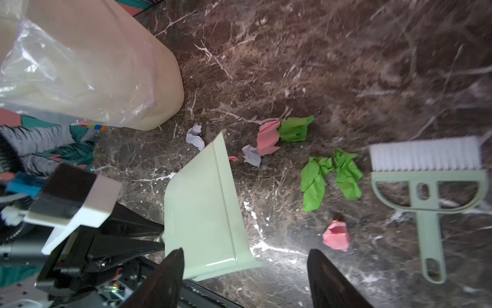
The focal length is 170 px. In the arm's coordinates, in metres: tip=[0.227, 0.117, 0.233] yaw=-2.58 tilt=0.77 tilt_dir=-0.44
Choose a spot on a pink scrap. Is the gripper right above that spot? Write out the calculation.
Pink scrap: at (335, 235)
Going straight down, the gripper lands at: (303, 212)
Error right in the image: about 0.047 m
Error up in the image: about -0.027 m
Image right, in the arm's axes = (cos(yaw), sin(yaw)) = (cos(-2.58), sin(-2.58)) = (-0.846, -0.533)
Image up, in the arm's axes = (-sin(yaw), cos(yaw)) = (0.533, -0.846)
Move = error right * image right + error up * image up = 0.047 * (-0.846, -0.533) + (-0.027) * (0.533, -0.846) = (-0.054, -0.002) m
New position = tip + move = (0.227, 0.117) + (-0.054, -0.002) = (0.173, 0.115) m
Distance to move = sqrt((-0.054)^2 + (-0.002)^2) = 0.054 m
Lined up (within 0.02 m)? 0.054 >= 0.02, so no
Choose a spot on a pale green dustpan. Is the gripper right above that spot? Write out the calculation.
Pale green dustpan: at (204, 226)
Going straight down, the gripper lands at: (303, 212)
Error right in the image: about -0.060 m
Error up in the image: about 0.004 m
Image right, in the arm's axes = (cos(yaw), sin(yaw)) = (cos(-2.58), sin(-2.58)) = (-0.846, -0.533)
Image up, in the arm's axes = (-sin(yaw), cos(yaw)) = (0.533, -0.846)
Move = error right * image right + error up * image up = -0.060 * (-0.846, -0.533) + 0.004 * (0.533, -0.846) = (0.053, 0.029) m
New position = tip + move = (0.227, 0.117) + (0.053, 0.029) = (0.280, 0.146) m
Distance to move = sqrt(0.053^2 + 0.029^2) = 0.060 m
Lined up (within 0.02 m)? 0.060 >= 0.02, so no
